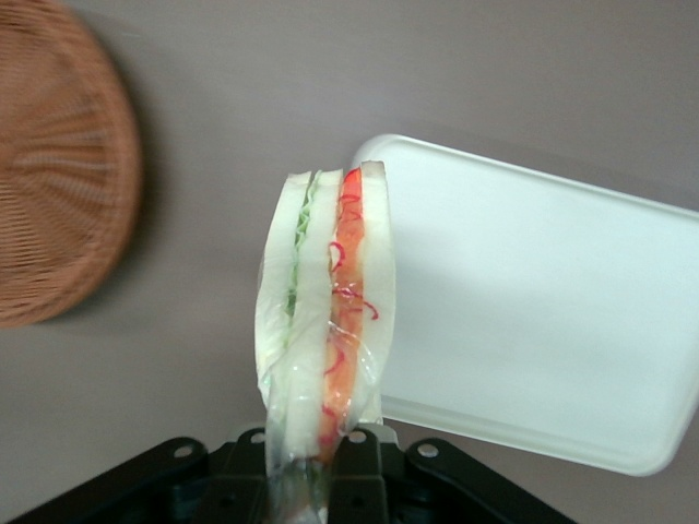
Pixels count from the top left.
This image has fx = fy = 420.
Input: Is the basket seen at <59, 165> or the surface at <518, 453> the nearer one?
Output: The basket seen at <59, 165>.
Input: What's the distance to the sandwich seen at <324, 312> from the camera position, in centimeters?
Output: Roughly 12.7 cm.
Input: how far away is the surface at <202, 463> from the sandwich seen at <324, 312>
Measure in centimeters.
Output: Roughly 5.1 cm.
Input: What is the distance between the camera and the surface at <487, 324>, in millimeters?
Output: Roughly 410 mm.
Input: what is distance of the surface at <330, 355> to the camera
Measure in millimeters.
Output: Roughly 120 mm.
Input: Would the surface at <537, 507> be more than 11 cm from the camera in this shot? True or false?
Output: False.
